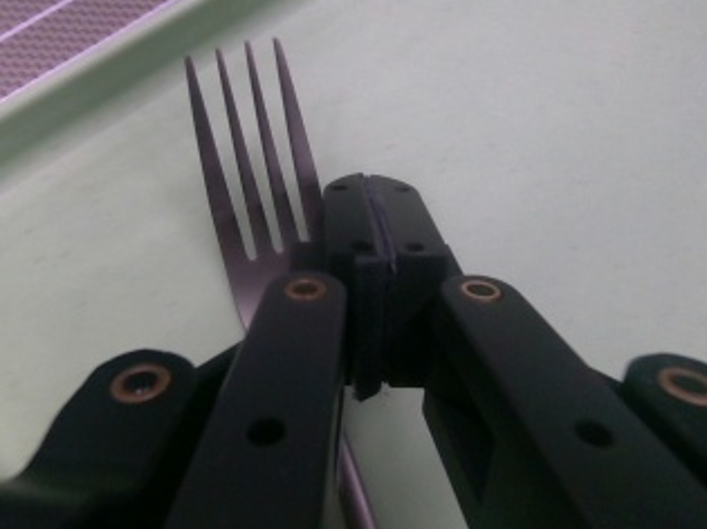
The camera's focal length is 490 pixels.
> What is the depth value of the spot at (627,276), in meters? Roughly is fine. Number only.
0.12
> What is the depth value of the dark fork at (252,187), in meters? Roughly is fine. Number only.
0.10
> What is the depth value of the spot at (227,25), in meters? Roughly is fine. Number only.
0.11
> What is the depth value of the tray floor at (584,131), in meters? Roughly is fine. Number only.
0.12
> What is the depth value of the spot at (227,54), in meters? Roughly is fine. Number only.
0.11
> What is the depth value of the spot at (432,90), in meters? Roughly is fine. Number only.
0.12
